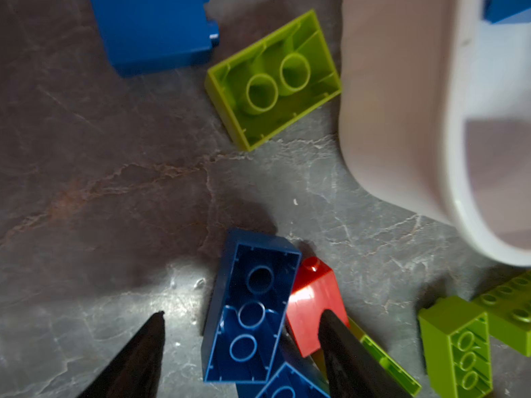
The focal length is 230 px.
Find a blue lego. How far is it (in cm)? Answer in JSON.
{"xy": [158, 34], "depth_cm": 8.4}
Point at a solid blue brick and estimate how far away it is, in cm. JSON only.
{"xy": [297, 380], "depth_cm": 12.2}
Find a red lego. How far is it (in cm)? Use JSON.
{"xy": [315, 295], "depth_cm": 11.9}
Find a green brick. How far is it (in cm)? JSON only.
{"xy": [273, 82], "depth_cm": 9.0}
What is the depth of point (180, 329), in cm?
12.1
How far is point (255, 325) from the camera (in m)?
0.10
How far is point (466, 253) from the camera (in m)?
0.17
